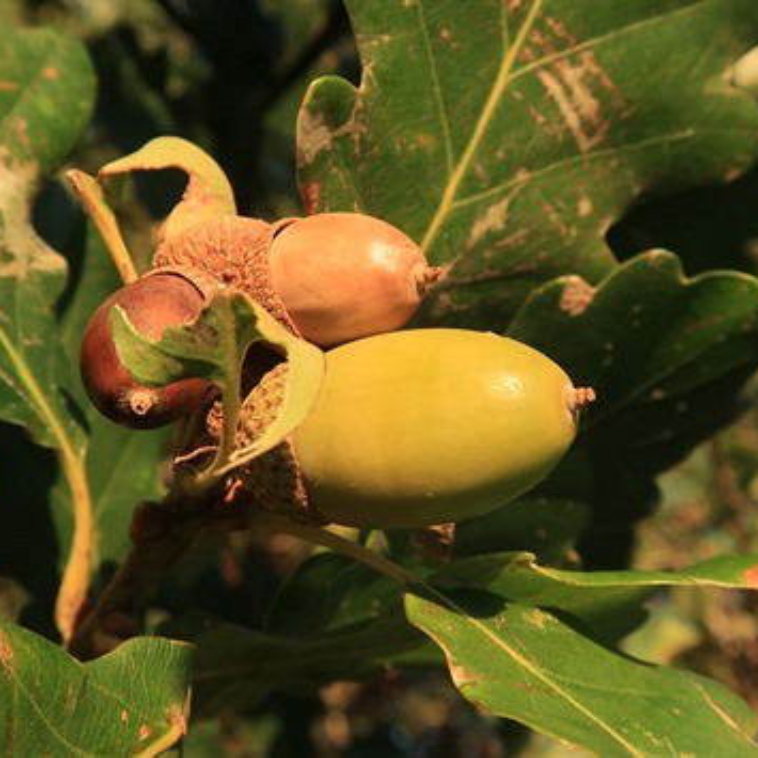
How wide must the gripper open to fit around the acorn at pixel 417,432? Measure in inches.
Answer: about 0.7 in
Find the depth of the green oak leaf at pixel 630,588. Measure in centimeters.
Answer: about 23.9 cm
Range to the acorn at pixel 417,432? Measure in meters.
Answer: about 0.203 m
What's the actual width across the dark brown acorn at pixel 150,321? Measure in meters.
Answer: about 0.016 m
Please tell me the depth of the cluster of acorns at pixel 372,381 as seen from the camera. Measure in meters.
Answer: about 0.206 m
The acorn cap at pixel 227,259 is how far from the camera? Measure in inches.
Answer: about 8.7 in
